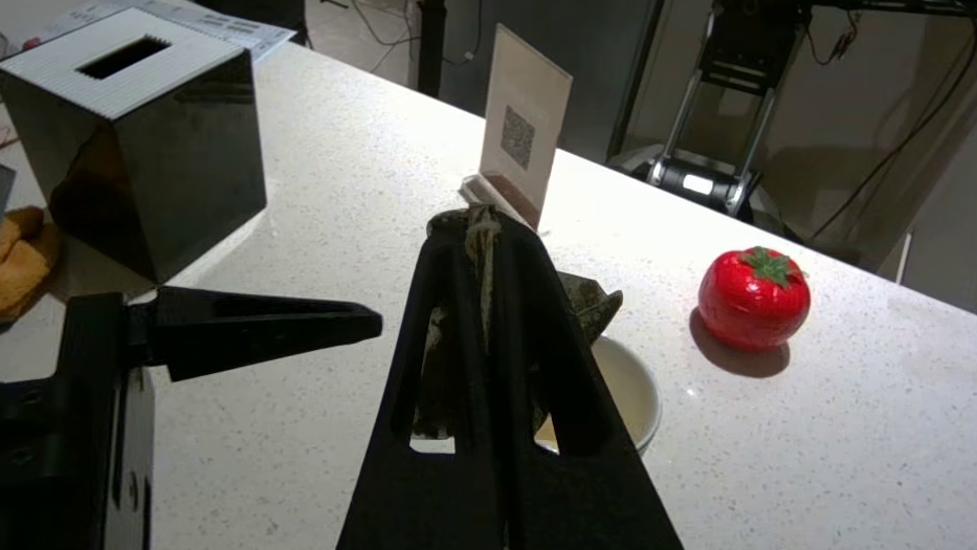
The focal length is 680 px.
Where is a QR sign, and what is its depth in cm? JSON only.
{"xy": [518, 131], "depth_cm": 59.2}
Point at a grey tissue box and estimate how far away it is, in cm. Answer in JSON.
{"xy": [132, 92], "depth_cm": 47.4}
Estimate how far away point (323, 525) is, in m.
0.411
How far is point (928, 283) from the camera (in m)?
0.994
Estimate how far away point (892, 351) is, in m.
0.532
